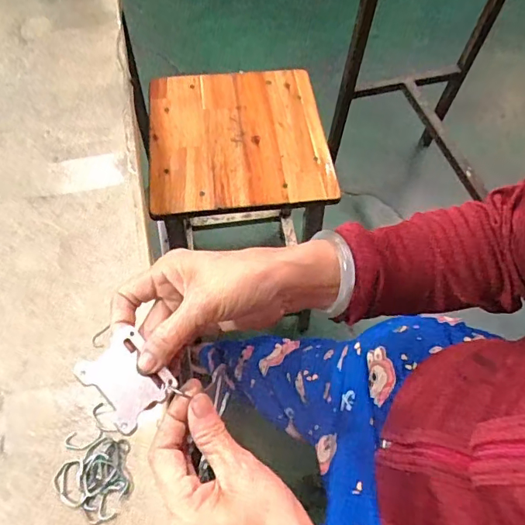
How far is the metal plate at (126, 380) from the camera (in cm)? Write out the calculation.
Endpoints: (112, 330), (167, 399)
Real span ≈ 5.4 cm
Apparent span = √((167 − 112)² + (399 − 330)²) = 88 px
Focal length ≈ 470 px
Depth = focal length × real span ÷ apparent span = 470 × 5.4 ÷ 88 = 28.8 cm
